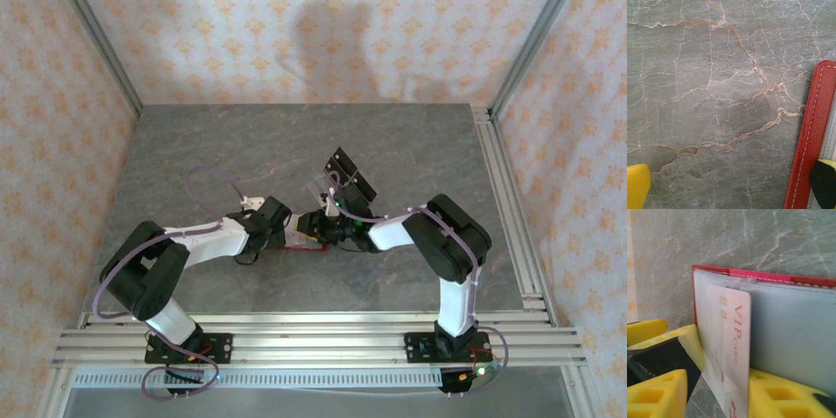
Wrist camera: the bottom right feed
- What three-part shift, in the hand's frame, reaches the translucent sleeve at pixel 799,339? Measure in centimetres. A rough figure will do. Answer in a sentence.
- In the tool frame, the translucent sleeve at pixel 799,339 is offset from the fingertips by 3 cm to the right, 3 cm up and 1 cm back.
- What horizontal-and-vertical displacement aligns the gripper with the glossy pinkish credit card at pixel 737,339? Measure in centimetres. A rough figure will do. Answer in a sentence.
- The end effector points straight at the glossy pinkish credit card at pixel 737,339 after shifting 1 cm to the right and 2 cm up.
